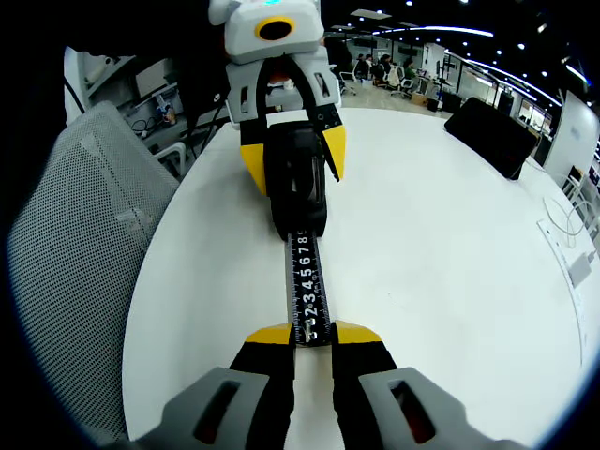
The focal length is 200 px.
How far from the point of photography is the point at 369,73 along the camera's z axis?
3468mm

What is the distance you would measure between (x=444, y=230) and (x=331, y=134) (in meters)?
0.146

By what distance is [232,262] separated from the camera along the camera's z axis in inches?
6.36

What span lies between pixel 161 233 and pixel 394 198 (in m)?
0.271

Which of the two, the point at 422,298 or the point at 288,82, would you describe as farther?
the point at 288,82

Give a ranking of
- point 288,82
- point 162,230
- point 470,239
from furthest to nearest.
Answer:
point 288,82, point 162,230, point 470,239

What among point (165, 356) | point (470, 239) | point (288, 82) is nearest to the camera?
point (165, 356)

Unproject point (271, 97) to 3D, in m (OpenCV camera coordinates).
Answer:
(-0.173, -0.643, 0.794)

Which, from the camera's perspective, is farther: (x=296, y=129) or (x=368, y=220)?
(x=368, y=220)

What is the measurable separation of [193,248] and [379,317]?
17.5cm

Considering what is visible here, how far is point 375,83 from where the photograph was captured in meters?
3.626

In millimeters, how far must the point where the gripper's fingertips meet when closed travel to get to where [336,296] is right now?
25

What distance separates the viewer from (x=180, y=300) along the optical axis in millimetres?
138

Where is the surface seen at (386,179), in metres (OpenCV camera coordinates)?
(0.098, -0.063, 0.227)

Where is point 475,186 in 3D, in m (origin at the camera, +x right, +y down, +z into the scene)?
(0.260, -0.069, 0.220)

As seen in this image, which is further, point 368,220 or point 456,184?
point 456,184

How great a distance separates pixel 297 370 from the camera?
10.5 centimetres

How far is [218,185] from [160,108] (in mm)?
1009

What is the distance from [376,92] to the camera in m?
3.594

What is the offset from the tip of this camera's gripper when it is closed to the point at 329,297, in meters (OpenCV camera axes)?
(0.012, -0.013, 0.013)

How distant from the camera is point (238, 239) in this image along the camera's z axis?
0.585 ft

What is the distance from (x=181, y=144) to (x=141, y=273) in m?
1.047

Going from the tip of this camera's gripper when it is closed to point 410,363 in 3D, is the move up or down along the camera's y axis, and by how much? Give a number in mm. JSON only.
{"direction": "down", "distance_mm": 28}

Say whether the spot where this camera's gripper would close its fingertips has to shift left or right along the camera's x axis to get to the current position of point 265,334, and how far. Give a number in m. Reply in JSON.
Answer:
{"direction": "left", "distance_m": 0.024}

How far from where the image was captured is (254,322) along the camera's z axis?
0.420ft

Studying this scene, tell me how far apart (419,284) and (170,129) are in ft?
4.065

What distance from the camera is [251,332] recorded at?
123 mm
